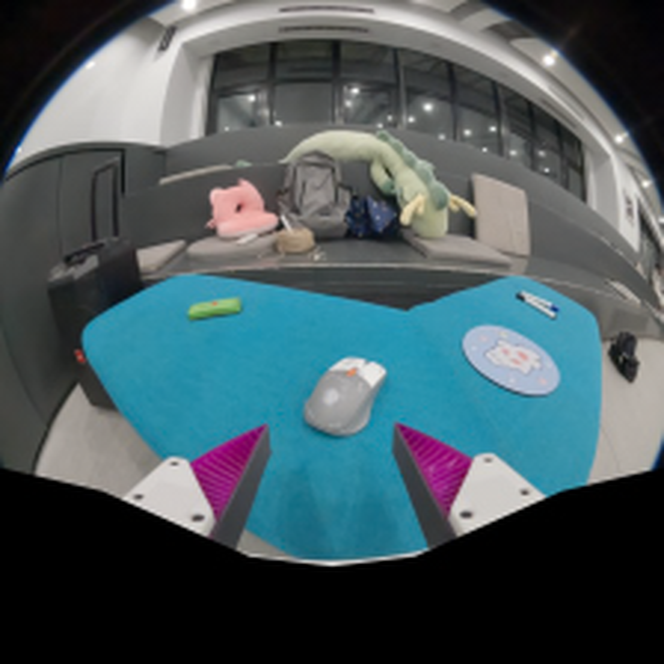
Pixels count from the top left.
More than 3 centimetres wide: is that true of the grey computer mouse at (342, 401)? yep
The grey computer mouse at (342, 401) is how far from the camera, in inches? 10.1 inches
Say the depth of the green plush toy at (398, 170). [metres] 1.028 metres
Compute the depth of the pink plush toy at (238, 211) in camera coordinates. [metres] 1.122 metres
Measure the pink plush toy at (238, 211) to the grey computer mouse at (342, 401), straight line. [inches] 46.7 inches
